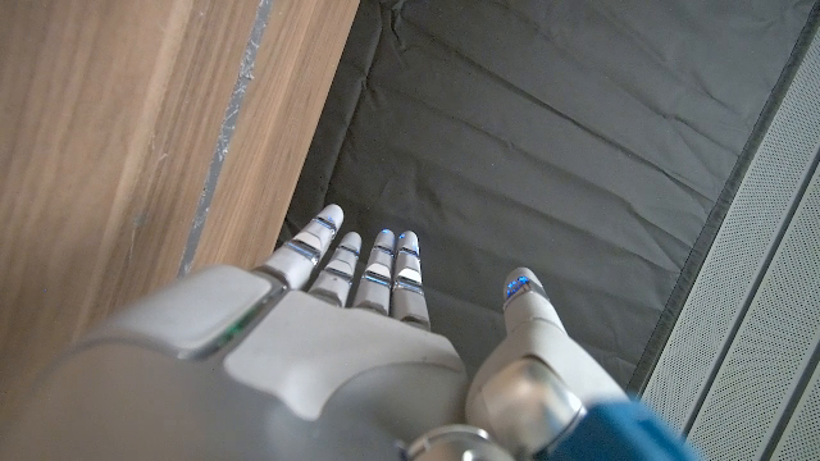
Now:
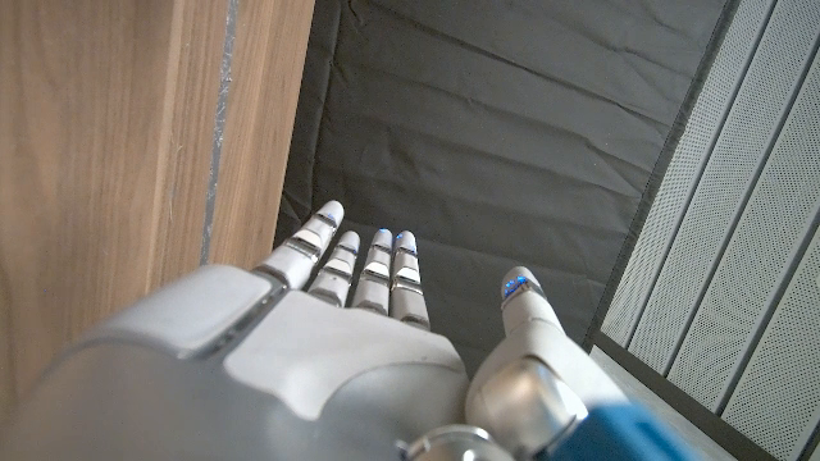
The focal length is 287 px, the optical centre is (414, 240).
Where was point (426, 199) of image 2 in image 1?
[449, 246]
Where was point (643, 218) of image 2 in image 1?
[682, 296]
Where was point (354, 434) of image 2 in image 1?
on the gripper
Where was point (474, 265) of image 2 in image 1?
[495, 329]
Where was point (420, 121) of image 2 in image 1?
[454, 160]
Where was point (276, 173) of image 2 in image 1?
[282, 197]
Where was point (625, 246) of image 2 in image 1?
[660, 325]
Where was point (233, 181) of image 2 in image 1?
[231, 204]
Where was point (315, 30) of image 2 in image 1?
[351, 45]
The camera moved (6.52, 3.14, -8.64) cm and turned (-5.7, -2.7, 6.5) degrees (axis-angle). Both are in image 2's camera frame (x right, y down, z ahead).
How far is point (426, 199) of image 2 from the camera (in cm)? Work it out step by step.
Match in image 1: (449, 246)
Lens distortion: small
With the camera's turn undone = (449, 246) rotated by (5.7, 2.7, -6.5) degrees = (462, 213)
Disparity in x = 462 - 426 = 36 px
Pixels from centre = 462 - 414 = 48 px
Depth = (focal length × move right - pixels from centre × move ahead) / disparity = (287 × 6.52 - 48 × (-8.64)) / 36 = (1871.24 - (-414.72)) / 36 = 2285.96 / 36 = 63.5 cm
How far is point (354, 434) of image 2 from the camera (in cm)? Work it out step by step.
Match in image 1: it moves with the camera, so can't triangulate
Depth ≈ 5.4 cm
